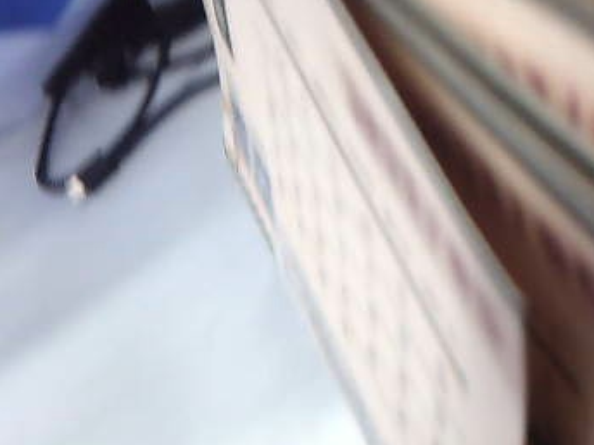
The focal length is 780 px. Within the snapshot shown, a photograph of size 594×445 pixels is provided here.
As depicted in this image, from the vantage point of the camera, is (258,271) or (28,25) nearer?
(258,271)

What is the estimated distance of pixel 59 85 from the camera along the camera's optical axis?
0.418 metres

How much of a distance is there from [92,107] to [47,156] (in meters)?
0.032

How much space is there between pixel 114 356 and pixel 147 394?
0.091 feet

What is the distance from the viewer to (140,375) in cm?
26.6

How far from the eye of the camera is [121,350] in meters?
0.280

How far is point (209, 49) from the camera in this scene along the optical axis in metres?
0.373

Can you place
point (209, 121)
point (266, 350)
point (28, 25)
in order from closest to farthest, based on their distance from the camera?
point (266, 350) < point (209, 121) < point (28, 25)

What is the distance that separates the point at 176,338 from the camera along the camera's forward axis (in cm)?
26.7

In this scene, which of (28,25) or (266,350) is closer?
(266,350)

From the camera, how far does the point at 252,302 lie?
0.256m

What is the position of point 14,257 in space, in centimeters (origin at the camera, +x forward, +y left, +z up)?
(36.4, 12.3, -1.6)

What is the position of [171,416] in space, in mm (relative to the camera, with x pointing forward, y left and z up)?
(247, 38, -60)

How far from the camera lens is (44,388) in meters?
0.293

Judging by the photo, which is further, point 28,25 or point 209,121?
point 28,25

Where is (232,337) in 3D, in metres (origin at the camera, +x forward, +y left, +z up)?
(0.252, 0.020, -0.037)

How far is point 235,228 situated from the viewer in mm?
285

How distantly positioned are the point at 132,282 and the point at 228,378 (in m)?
0.077

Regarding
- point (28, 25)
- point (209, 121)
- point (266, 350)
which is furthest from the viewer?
point (28, 25)

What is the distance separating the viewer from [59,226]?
1.173ft

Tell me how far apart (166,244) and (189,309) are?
0.040 meters

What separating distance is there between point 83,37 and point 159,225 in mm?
146

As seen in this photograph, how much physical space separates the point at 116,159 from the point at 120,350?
10.8cm
